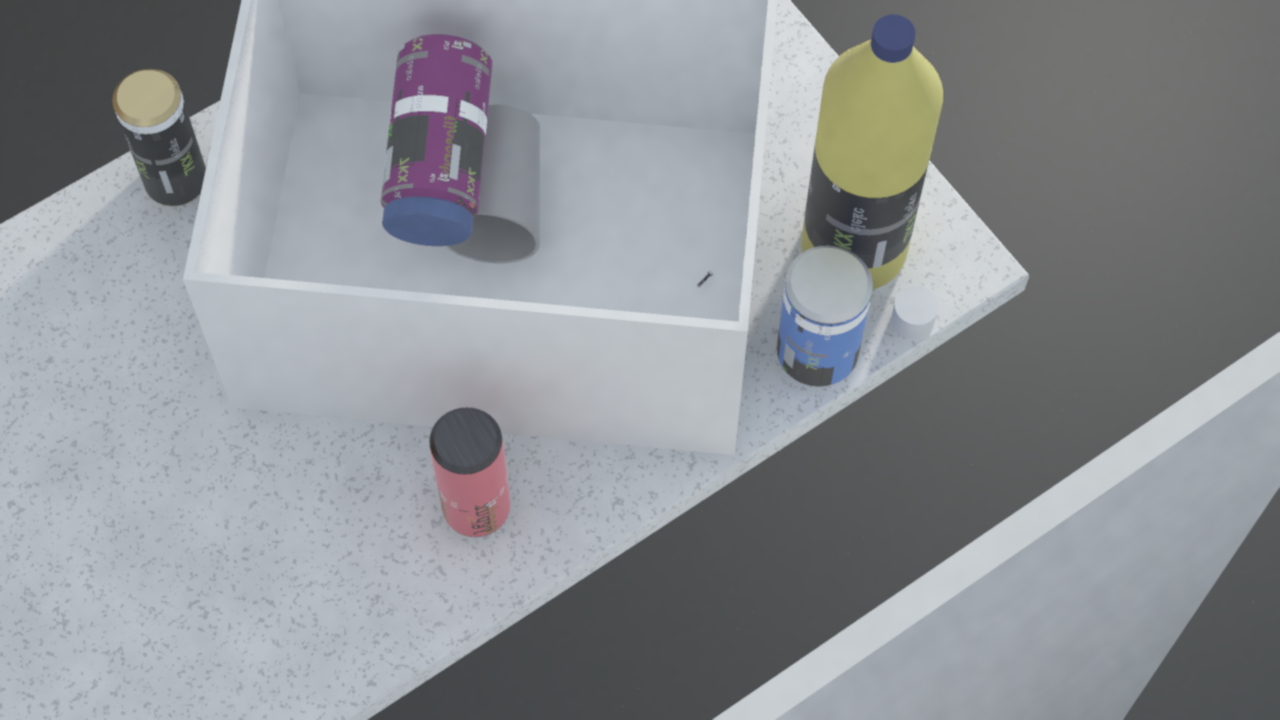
### What distance is the surface at (119, 149) from the camera at?
Roughly 2.75 meters

### Distance of the surface at (745, 153) from the lens?
Roughly 1.91 meters

### Range to the surface at (594, 35)?
Roughly 1.81 meters

### When you look at this photo, can you tell me which of the two, the surface at (721, 498) or the can @ (470, 471), is positioned farther away from the camera that took it?
The surface at (721, 498)

